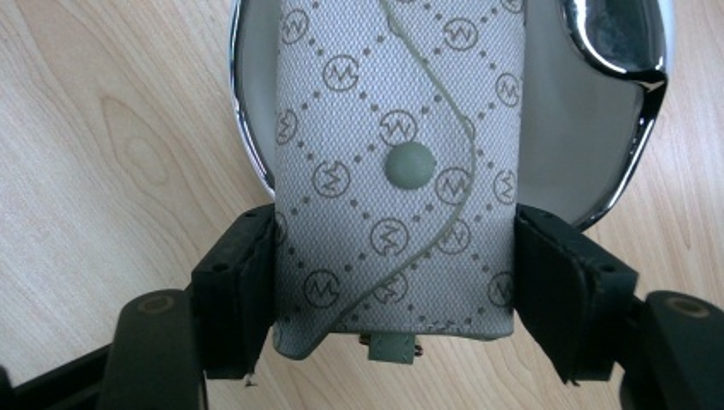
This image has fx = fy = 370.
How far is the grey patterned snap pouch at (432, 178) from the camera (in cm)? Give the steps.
Real span ≈ 4.9 cm
Edge pixels: (277, 177), (517, 180)
Span in the image = √((517 - 277)² + (180 - 177)²) = 240 px
Distance = focal length · real span / span in the image = 370 · 4.9 / 240 = 7.6 cm
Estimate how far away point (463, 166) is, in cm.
7.3
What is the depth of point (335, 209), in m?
0.073
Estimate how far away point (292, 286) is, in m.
0.076
